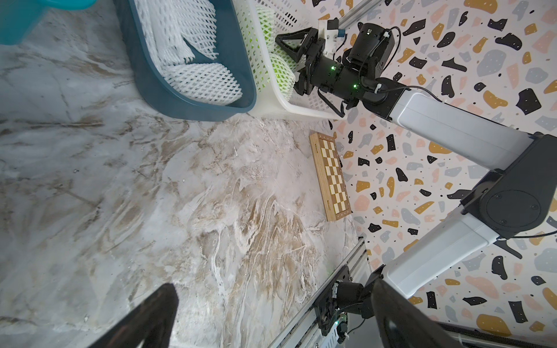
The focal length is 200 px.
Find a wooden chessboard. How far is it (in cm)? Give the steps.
Pixel: (323, 149)
Endpoints: (320, 133), (339, 218)
Span in pixels = sqrt((339 - 320)^2 + (218 - 133)^2) = 87 px
Physical span ≈ 23.5 cm
Distance from the camera = focal length * physical span / span in pixels = 200 * 23.5 / 87 = 54.0 cm
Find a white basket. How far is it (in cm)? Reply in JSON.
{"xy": [283, 109], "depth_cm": 31.6}
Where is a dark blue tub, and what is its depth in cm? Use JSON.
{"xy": [161, 96], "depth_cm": 21.9}
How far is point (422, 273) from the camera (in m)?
0.359
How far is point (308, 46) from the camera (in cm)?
39.0
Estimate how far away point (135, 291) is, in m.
0.200
